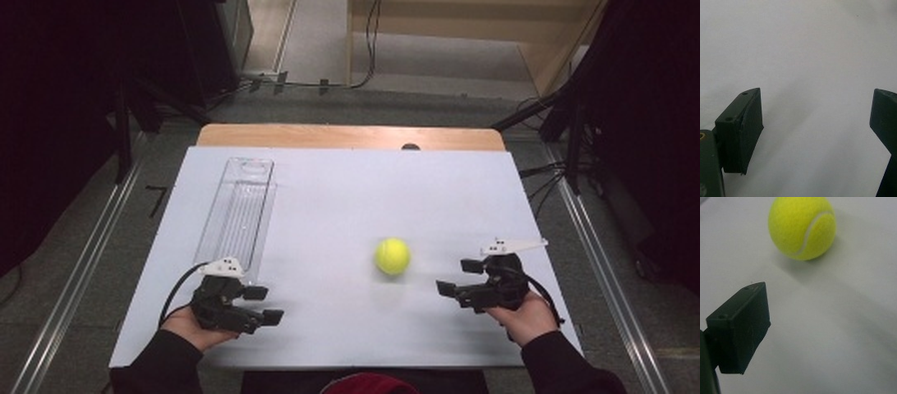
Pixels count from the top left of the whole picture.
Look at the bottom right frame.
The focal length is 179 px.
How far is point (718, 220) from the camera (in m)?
0.282
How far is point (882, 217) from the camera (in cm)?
19.4
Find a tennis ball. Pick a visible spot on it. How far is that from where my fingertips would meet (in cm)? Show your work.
Where the fingertips would meet: at (838, 309), depth: about 11.2 cm
Tennis ball: at (802, 227), depth: about 14.7 cm
Ahead = object depth - fingertip depth = 14.7 - 11.2 = 3.5 cm
Right of the fingertips: about -2.7 cm
Down from the fingertips: about -6.4 cm
Total distance = sqrt(ahead^2 + right^2 + down^2) = sqrt(3.5^2 + (-2.7)^2 + (-6.4)^2) = 7.8 cm
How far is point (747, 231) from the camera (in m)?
0.247
